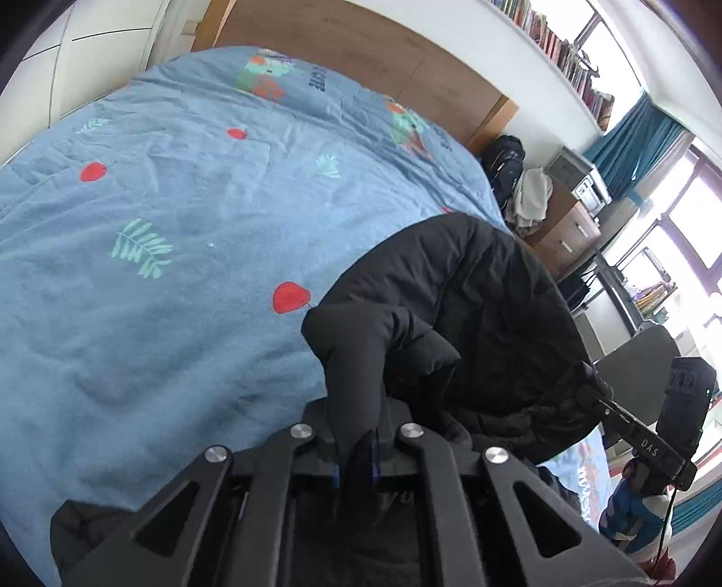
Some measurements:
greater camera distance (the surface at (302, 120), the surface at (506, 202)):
the surface at (506, 202)
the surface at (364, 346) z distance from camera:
0.10m
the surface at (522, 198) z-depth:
1.22m
